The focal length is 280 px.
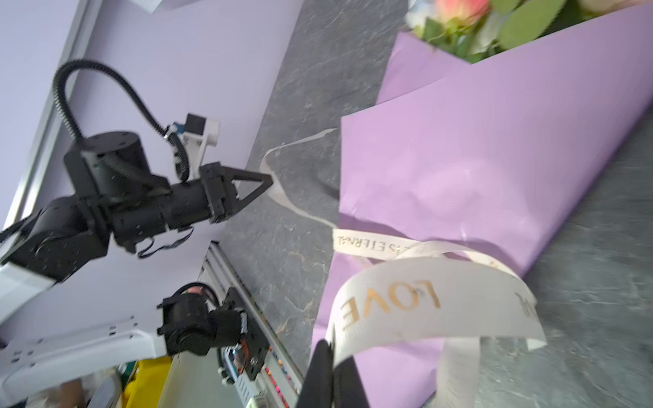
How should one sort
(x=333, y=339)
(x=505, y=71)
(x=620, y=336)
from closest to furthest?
(x=333, y=339) → (x=620, y=336) → (x=505, y=71)

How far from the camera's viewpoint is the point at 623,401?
18.3cm

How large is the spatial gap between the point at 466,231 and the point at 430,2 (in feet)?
0.79

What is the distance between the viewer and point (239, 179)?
410 millimetres

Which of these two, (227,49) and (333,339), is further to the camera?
(227,49)

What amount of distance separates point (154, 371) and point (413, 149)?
875 millimetres

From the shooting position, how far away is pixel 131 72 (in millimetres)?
603

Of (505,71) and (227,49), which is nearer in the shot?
(505,71)

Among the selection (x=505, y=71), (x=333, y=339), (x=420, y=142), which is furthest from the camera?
(x=420, y=142)

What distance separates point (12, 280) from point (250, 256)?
1.162ft

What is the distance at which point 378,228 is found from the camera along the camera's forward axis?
32.3 centimetres

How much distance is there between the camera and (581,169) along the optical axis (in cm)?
20.2

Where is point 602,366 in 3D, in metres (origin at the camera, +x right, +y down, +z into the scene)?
(0.193, 0.107, 0.193)

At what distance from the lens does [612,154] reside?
199 mm

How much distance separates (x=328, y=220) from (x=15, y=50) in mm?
631

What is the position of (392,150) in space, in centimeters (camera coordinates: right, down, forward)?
(7.8, -5.9, 32.1)

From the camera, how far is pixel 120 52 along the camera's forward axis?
58.7cm

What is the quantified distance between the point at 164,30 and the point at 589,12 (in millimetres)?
734

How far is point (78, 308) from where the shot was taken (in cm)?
67.1

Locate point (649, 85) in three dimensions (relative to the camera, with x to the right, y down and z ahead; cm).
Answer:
(22.2, -7.7, 18.4)

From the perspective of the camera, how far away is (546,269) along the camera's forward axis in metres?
0.23

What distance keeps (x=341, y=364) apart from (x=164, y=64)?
749mm

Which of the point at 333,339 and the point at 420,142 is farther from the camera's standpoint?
the point at 420,142
